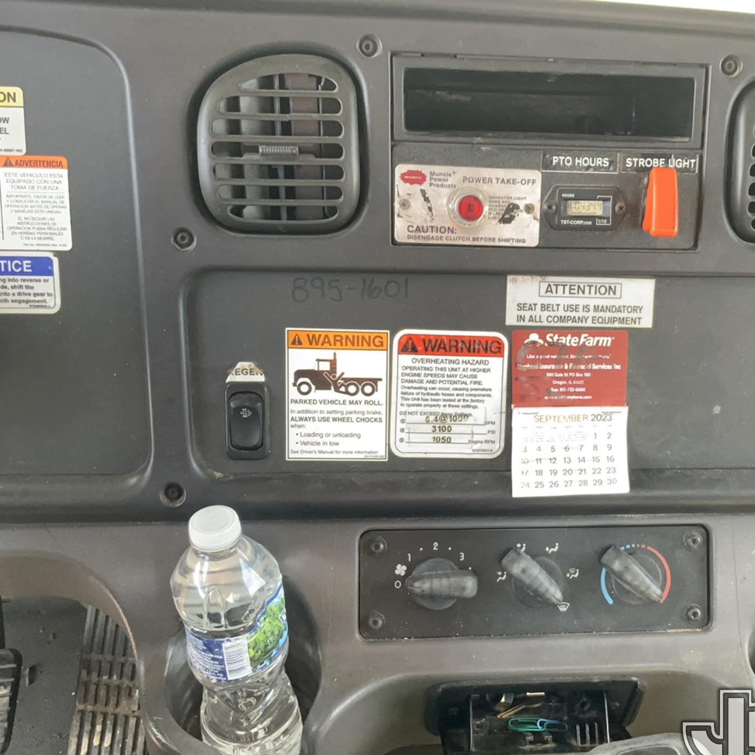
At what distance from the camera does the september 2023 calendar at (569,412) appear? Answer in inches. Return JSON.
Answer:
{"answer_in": 35.9}
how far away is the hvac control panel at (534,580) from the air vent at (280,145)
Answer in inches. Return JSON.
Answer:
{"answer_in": 14.7}
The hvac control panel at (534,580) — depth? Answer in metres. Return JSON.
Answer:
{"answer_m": 0.893}
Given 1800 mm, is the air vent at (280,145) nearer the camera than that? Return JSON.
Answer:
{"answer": true}
